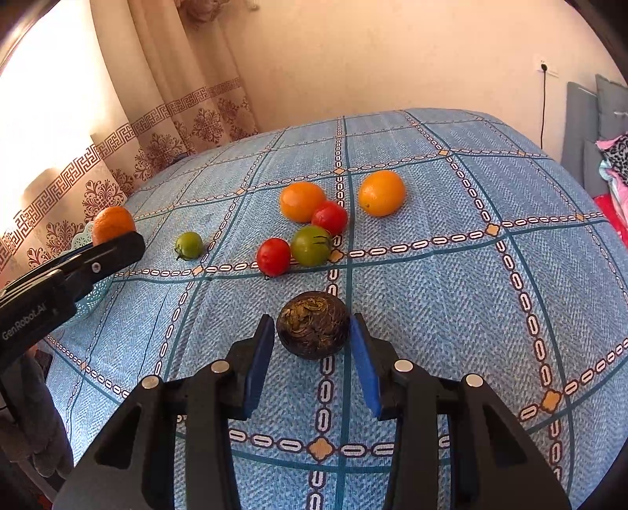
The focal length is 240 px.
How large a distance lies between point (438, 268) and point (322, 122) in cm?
42.3

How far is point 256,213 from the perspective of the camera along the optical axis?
0.249 m

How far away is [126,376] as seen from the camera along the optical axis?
0.142 meters

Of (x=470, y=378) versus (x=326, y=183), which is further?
(x=326, y=183)

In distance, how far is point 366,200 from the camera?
18.5cm

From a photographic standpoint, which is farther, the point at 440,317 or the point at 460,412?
the point at 440,317

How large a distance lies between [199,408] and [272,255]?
0.400ft

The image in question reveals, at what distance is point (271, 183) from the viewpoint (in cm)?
28.4

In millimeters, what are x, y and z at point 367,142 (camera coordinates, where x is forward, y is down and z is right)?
(303, -161, 77)

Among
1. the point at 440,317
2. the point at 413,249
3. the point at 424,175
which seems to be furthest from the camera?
the point at 424,175

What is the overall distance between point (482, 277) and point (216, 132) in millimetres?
878

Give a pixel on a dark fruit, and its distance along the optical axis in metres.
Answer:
[313, 330], 0.112 metres

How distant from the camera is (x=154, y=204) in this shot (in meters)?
0.359

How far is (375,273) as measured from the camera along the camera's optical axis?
0.522ft

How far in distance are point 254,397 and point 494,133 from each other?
41.3cm

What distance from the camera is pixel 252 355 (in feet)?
0.277

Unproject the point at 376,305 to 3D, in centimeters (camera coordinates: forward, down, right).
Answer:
(14.3, 2.8, 3.9)

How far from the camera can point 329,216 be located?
7.17 inches
